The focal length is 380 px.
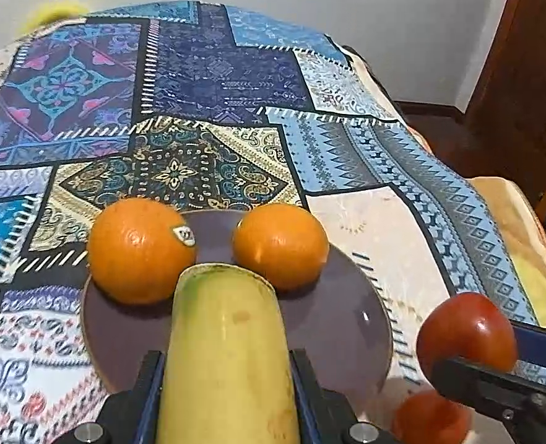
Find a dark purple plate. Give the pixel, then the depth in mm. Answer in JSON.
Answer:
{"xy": [337, 322], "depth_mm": 246}

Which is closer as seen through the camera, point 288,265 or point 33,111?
point 288,265

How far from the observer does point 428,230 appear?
0.319 m

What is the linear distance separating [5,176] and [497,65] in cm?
229.6

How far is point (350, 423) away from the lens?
81 mm

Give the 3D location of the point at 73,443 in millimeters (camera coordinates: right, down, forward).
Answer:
(-42, 46, 62)

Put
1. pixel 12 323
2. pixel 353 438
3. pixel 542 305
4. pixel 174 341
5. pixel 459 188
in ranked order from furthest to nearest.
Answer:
pixel 459 188 > pixel 542 305 > pixel 12 323 > pixel 174 341 > pixel 353 438

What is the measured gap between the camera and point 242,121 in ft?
1.365

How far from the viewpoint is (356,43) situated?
5.208ft

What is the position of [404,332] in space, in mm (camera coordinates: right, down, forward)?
(96, 77, 254)

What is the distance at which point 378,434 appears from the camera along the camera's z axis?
0.074 m

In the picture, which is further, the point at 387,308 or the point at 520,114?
the point at 520,114

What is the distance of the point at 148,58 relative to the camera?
1.421 feet

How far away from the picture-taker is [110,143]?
355mm

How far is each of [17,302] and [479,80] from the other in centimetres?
239.5

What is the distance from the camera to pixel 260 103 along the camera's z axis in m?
0.439

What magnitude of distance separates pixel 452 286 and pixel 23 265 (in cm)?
33.2

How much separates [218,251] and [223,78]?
27.3cm
